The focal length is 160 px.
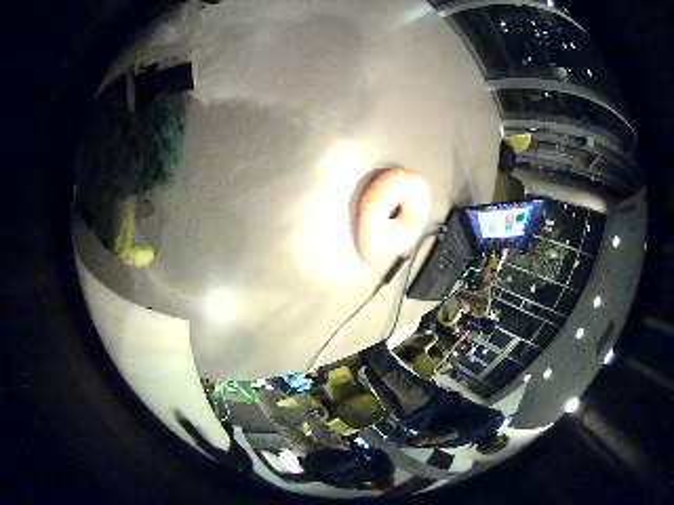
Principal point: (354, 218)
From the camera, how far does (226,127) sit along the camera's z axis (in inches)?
4.21

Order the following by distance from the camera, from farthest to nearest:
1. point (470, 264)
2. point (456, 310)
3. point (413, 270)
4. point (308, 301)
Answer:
point (456, 310)
point (470, 264)
point (413, 270)
point (308, 301)

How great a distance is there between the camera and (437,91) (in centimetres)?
24.9

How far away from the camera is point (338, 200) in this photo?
192 mm

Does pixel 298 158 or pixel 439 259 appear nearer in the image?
pixel 298 158

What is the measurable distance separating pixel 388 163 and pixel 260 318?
284 millimetres

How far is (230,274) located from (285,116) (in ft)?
0.584

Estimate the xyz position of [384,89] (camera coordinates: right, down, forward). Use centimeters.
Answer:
(3.8, -17.1, 18.8)

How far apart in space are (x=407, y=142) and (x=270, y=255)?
0.250 m

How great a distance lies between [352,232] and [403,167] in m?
0.130

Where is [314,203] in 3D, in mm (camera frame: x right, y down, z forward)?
(-49, -8, 176)

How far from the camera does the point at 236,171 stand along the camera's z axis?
0.406ft

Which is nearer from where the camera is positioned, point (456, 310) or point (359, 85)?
point (359, 85)

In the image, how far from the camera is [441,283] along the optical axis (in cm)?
43.2

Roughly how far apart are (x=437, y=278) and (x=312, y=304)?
356 millimetres

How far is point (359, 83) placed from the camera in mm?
166

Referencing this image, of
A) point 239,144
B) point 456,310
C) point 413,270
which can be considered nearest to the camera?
point 239,144

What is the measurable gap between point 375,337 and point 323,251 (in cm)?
31.8

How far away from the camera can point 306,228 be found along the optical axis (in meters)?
0.177

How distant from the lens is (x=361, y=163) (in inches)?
7.79

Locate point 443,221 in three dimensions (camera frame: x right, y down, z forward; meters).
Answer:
(0.214, 0.030, 0.365)

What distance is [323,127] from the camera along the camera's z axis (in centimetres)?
16.0

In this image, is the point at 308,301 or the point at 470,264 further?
the point at 470,264
